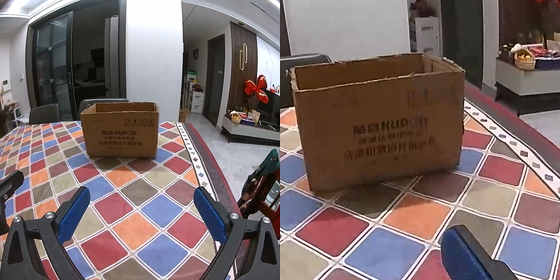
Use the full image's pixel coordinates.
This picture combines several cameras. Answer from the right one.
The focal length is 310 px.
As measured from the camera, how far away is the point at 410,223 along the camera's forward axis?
0.373m

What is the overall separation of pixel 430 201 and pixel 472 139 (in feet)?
0.640

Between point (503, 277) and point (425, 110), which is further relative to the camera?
point (425, 110)

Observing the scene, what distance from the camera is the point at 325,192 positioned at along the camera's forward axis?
0.416 meters

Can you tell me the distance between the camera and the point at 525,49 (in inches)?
90.70

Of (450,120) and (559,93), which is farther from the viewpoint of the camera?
(559,93)

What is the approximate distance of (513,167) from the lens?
491 mm

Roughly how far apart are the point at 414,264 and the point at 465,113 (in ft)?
1.397

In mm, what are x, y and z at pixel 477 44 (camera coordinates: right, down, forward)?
(621, -919, 2941)

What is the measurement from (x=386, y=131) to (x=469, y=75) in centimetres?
301.0

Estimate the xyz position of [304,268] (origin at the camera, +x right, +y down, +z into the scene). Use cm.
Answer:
(-11.6, 14.0, 29.4)

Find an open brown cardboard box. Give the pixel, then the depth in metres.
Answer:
(379,125), 0.396 metres

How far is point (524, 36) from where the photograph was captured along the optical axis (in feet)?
8.369

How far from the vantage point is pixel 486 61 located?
2.817 m

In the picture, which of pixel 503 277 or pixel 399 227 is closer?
pixel 503 277

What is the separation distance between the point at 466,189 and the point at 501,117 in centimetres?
27.0

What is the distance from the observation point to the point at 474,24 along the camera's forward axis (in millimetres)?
2944

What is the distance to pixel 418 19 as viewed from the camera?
348.9 centimetres
